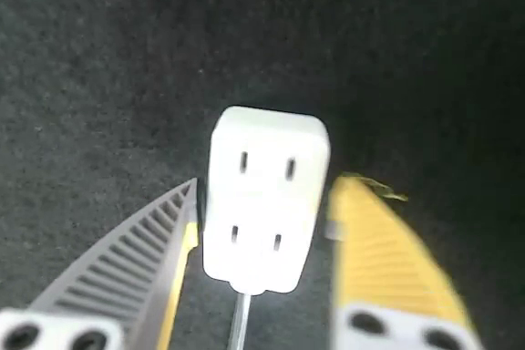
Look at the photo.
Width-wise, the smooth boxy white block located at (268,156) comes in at 0.03 meters.
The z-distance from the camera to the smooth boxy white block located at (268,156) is 0.12 meters.
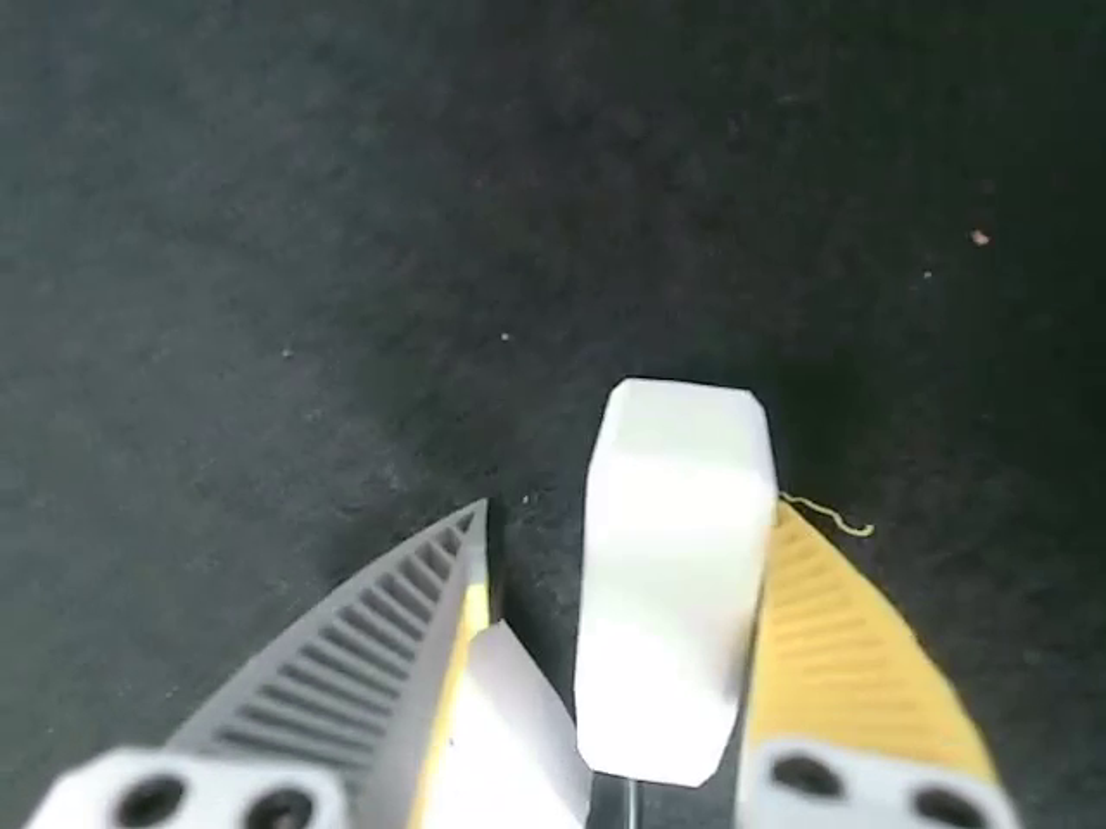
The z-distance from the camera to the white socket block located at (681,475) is 0.11 meters.
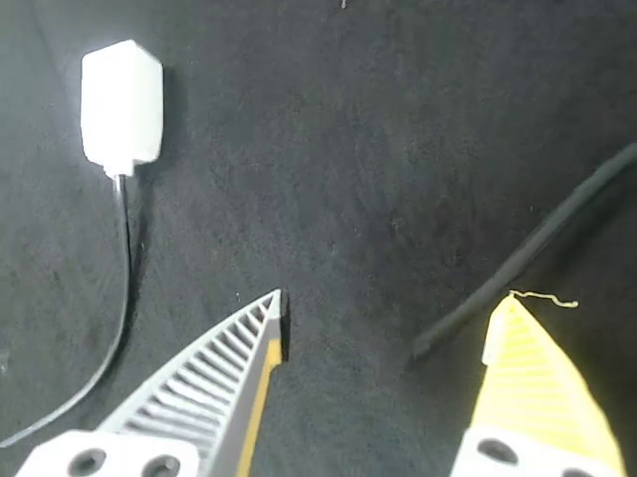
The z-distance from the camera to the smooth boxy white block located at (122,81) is 0.24 meters.
